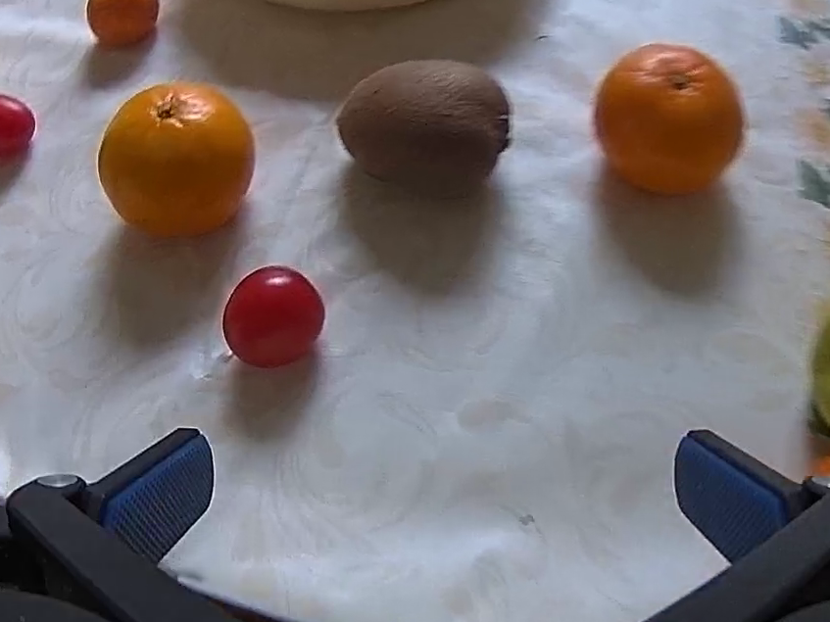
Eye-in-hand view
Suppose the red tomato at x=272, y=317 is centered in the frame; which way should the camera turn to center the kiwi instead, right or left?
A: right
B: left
A
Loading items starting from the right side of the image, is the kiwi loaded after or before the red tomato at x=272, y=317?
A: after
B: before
B
